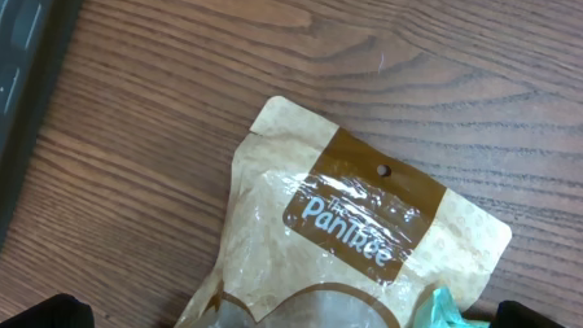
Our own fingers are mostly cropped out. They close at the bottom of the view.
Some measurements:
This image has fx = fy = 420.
Input: Does the hand's line of travel pass the brown Panitee snack bag at (350, 235) at a distance of 1.8 inches or less?
Output: Nope
Input: Determine the axial distance between the fingertips and the brown Panitee snack bag at (350, 235). (Unit: inches) A rough figure will do.
Output: Roughly 5 inches
